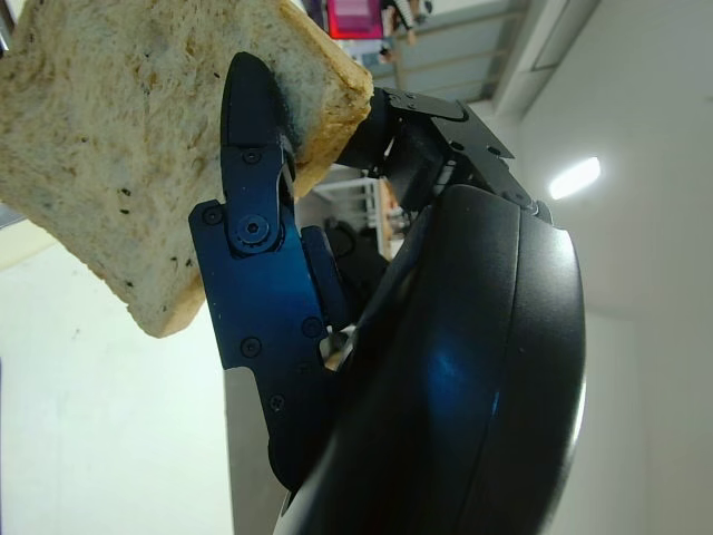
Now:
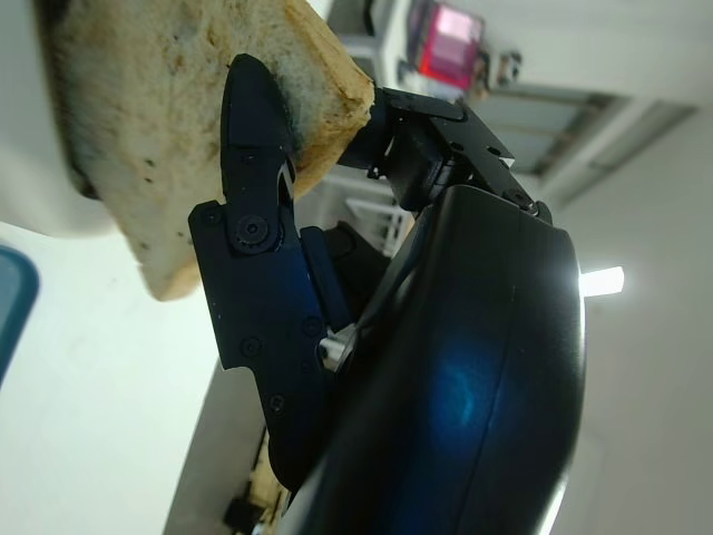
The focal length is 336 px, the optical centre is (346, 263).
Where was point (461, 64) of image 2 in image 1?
[369, 15]
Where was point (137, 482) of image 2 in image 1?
[184, 513]
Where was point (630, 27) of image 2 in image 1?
out of view
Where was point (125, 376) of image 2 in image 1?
[128, 420]
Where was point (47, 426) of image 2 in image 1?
[65, 489]
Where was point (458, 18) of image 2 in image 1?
out of view
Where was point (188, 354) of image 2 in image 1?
[189, 381]
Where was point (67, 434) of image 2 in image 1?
[89, 490]
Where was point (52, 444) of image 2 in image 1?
[78, 504]
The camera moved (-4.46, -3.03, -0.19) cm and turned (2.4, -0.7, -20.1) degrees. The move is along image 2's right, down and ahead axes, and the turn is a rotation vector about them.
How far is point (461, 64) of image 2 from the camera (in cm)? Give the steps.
Same point in image 1: (369, 15)
Lens distortion: small
Corrected for the turn = (369, 15) rotated by (-2.4, 0.7, 20.1) degrees = (452, 58)
Disparity in x = 452 - 461 = -9 px, too small to triangulate
Depth ≈ 133.9 cm
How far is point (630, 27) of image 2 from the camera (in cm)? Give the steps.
Same point in image 1: out of view, so can't triangulate
Depth ≈ 232.6 cm
